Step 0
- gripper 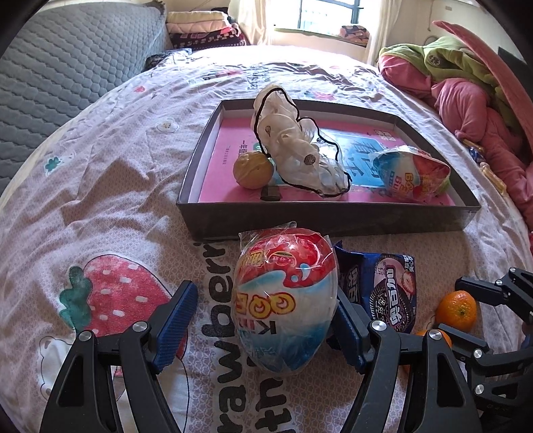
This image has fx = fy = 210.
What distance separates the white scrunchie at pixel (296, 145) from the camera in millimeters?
Approximately 143 mm.
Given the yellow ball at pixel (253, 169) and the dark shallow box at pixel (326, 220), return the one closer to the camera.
The dark shallow box.
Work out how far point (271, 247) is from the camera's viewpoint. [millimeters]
Approximately 88 mm.
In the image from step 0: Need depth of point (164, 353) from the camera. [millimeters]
Approximately 63 mm.
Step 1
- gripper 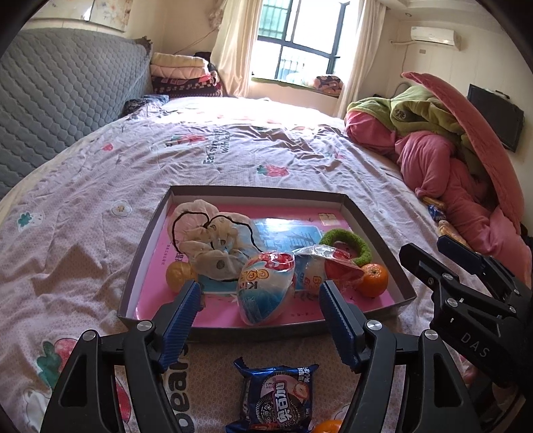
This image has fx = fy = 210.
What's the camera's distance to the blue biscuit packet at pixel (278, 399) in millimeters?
Approximately 105 mm.
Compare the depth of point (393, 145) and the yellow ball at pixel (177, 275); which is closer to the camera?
The yellow ball at pixel (177, 275).
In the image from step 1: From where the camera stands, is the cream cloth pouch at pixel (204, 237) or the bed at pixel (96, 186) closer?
The cream cloth pouch.
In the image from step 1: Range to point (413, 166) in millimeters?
Approximately 580 mm.
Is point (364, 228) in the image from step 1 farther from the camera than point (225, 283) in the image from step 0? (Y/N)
Y.
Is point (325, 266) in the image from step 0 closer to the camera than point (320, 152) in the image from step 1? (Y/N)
Y.
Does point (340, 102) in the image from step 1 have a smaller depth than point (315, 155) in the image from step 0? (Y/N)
N.
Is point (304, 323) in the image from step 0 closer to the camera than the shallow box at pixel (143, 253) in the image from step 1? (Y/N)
Y.
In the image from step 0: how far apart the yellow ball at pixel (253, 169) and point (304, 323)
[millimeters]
Approximately 124 mm.
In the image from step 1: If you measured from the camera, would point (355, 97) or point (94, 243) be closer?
Point (94, 243).
